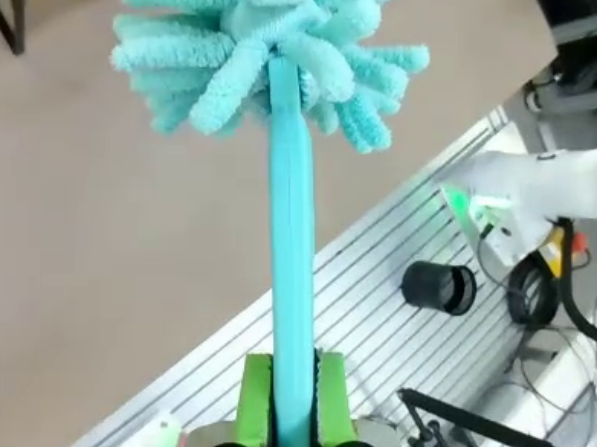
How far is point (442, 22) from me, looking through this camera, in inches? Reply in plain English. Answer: About 30.3 in.
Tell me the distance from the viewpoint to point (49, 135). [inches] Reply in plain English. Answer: 21.0 in or so.
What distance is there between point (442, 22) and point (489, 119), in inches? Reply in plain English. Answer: roughly 11.1 in
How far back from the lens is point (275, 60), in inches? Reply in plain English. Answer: Depth: 5.3 in.
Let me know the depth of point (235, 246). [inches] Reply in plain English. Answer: The depth is 24.9 in.
